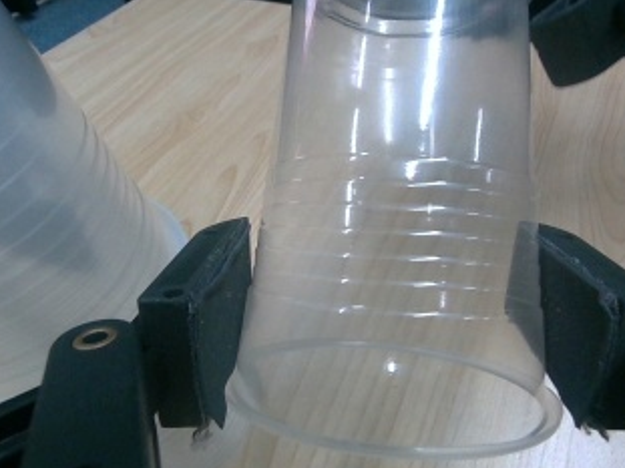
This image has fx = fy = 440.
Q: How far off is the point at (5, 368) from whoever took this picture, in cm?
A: 9.1 cm
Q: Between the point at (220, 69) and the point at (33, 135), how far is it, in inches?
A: 12.3 in
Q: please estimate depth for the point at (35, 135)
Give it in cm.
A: 7.8 cm
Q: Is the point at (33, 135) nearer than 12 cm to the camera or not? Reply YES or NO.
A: YES
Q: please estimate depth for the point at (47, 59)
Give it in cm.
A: 40.3 cm
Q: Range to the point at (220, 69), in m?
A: 0.366 m
